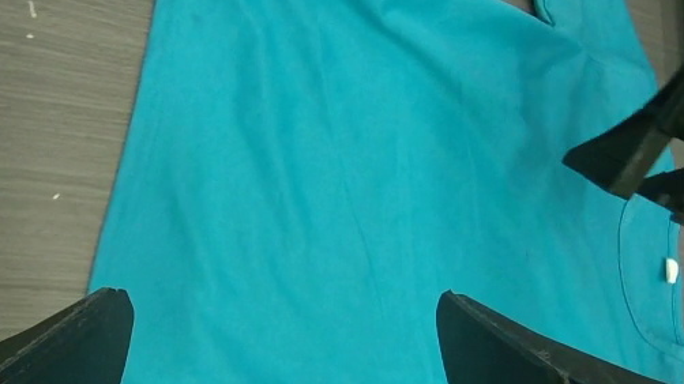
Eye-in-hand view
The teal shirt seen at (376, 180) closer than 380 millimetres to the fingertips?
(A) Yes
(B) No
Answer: A
